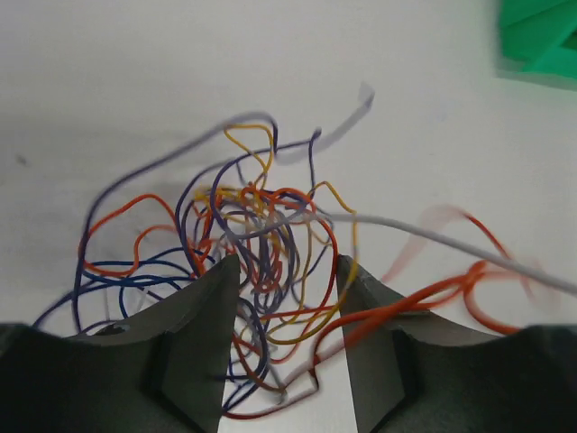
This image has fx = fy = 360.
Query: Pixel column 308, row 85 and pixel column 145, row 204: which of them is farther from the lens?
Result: pixel column 308, row 85
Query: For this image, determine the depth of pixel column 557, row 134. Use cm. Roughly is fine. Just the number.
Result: 42
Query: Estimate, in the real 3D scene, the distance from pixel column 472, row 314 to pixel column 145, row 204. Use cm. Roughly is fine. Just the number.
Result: 33
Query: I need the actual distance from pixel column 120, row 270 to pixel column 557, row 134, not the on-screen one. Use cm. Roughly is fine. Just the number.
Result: 49
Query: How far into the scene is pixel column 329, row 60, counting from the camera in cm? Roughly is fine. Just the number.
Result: 26
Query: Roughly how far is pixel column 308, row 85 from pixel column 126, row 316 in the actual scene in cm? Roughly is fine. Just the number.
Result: 19
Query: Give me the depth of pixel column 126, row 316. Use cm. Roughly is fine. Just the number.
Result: 20
